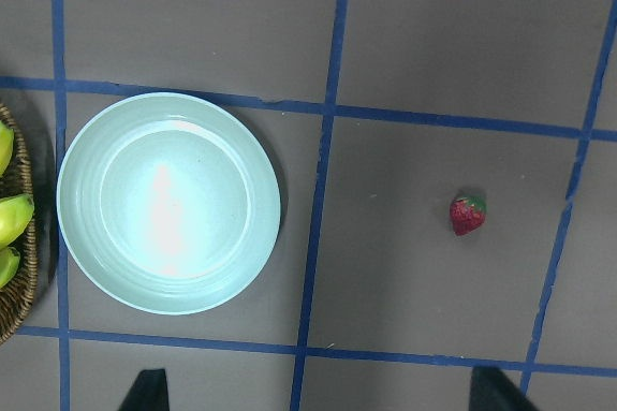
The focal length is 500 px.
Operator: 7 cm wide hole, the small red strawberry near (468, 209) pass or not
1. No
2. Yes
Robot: 2. Yes
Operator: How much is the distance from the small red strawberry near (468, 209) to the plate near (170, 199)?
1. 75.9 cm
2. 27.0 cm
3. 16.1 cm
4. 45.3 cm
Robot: 2. 27.0 cm
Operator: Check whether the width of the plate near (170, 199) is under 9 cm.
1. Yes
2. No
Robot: 2. No
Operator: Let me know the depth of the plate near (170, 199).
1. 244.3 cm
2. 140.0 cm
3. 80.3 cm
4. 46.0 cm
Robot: 4. 46.0 cm
